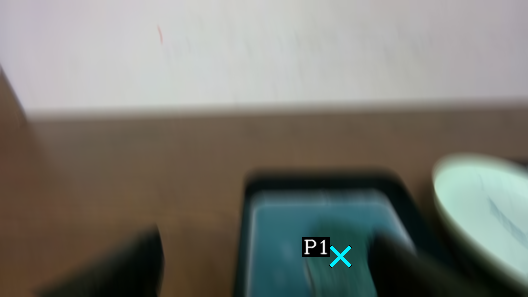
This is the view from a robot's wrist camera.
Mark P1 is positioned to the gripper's right.
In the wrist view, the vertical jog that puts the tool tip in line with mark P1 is 12.6 cm down.
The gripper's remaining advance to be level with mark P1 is 10.8 cm.
